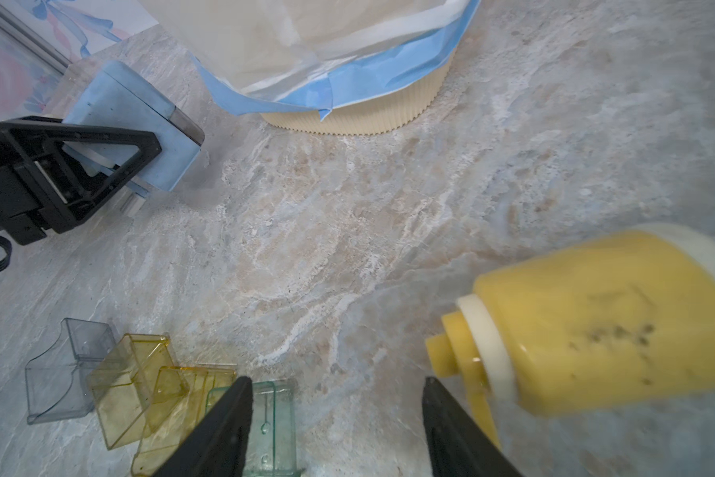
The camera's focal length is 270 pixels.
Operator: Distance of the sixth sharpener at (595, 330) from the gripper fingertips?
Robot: Close to 7.9 cm.
